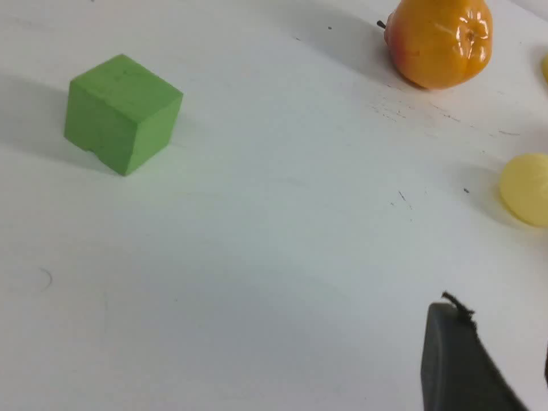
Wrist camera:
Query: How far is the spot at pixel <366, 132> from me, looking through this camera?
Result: Approximately 0.348 m.
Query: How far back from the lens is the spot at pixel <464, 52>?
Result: Approximately 0.379 m.
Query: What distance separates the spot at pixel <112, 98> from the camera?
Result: Approximately 0.221 m.
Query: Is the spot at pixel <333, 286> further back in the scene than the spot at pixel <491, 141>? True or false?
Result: False.
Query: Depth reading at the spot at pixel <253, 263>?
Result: Approximately 0.239 m.
